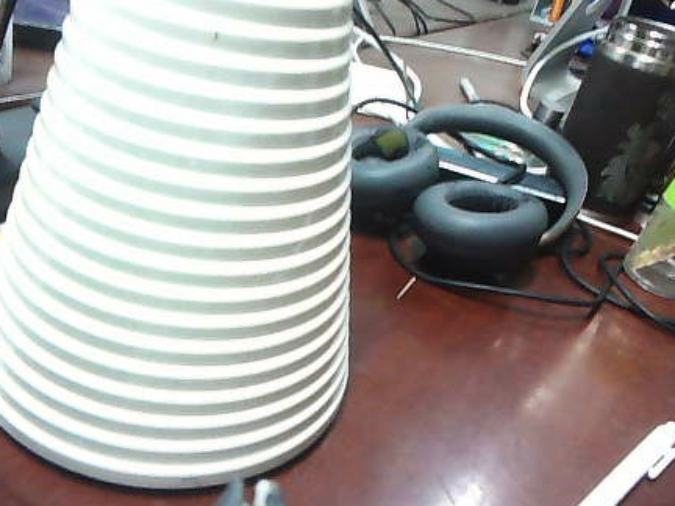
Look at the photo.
Query: Depth reading at the tall white ribbed cone near x=182, y=160?
Result: Roughly 236 millimetres.
Query: Please determine how far apart the surface at x=392, y=370 and the steel-and-black mug near x=625, y=113 are.
Result: Roughly 323 millimetres in a straight line.
Query: With the surface at x=392, y=370 as zero, what's the depth of the steel-and-black mug near x=625, y=113?
Result: 190 millimetres behind.
Query: Estimate the distance between the camera and the white pen near x=602, y=505.
Result: Approximately 311 millimetres.
